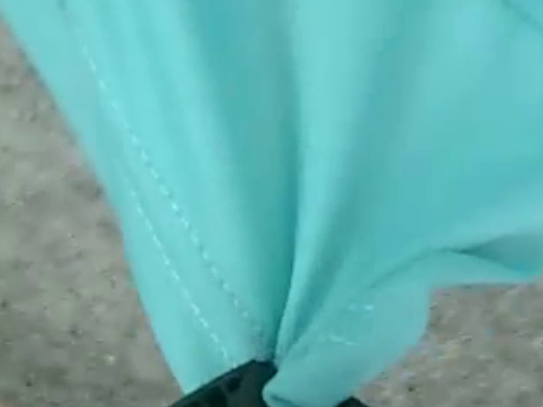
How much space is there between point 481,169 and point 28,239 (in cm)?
12.1

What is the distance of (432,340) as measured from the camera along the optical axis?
0.21 metres

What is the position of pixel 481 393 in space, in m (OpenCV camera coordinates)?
(0.058, 0.053, 0.211)

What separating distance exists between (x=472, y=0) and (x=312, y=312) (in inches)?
2.73

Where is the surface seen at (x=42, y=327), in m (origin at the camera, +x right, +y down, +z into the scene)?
(-0.064, 0.035, 0.226)

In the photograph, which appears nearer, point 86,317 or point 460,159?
point 460,159

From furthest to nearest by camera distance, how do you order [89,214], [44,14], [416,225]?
1. [89,214]
2. [44,14]
3. [416,225]

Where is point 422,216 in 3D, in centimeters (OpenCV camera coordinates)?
(3.0, 0.3, 15.7)

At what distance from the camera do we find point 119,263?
8.35 inches

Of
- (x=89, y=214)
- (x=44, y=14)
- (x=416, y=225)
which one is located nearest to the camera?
(x=416, y=225)

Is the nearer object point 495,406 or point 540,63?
point 540,63

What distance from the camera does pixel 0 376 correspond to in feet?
0.77

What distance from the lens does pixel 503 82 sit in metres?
0.16

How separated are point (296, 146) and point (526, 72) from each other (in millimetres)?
49

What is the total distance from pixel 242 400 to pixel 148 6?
8.3 centimetres

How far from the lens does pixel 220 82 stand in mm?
162

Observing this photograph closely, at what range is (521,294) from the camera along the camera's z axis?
19.6 centimetres

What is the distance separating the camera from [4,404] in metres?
0.24

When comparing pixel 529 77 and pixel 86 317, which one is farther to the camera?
pixel 86 317

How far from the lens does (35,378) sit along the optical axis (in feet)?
0.77

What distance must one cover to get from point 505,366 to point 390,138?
0.08m

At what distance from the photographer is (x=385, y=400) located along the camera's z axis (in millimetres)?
217
